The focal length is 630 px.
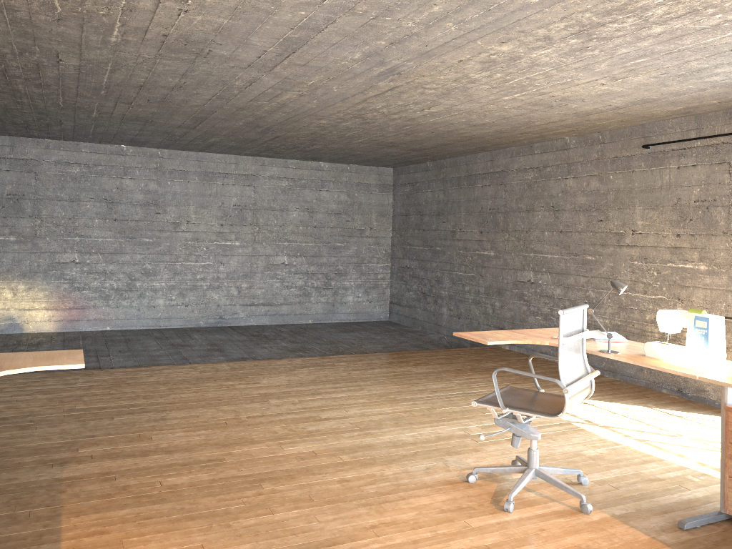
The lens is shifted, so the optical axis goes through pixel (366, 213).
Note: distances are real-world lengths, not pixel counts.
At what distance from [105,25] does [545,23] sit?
247 cm

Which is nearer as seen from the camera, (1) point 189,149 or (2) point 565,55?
(2) point 565,55

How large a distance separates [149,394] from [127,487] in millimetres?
1946

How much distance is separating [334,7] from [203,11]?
0.71 metres

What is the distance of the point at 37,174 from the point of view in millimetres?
8469

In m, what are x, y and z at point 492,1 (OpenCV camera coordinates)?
(0.62, -1.03, 3.08)

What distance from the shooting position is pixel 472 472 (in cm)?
351

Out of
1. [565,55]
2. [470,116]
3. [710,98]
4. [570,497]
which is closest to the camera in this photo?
[570,497]

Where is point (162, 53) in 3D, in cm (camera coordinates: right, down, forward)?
(-134, -106, 417)

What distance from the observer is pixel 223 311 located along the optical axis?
31.2 feet

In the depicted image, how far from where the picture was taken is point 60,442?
395 centimetres

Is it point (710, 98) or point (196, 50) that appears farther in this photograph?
point (710, 98)

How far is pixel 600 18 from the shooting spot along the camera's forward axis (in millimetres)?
3275

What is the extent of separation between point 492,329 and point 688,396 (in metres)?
2.84

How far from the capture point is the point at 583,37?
11.7 feet

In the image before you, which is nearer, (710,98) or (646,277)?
(710,98)

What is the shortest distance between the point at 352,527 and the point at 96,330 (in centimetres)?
688

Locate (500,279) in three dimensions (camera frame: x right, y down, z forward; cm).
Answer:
(171, 85, 801)

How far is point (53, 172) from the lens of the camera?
8547mm

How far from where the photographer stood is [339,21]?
11.3ft

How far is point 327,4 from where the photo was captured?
126 inches

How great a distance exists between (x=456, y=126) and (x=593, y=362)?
111 inches

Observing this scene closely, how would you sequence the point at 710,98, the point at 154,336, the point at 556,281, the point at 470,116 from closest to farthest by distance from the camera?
the point at 710,98 → the point at 470,116 → the point at 556,281 → the point at 154,336
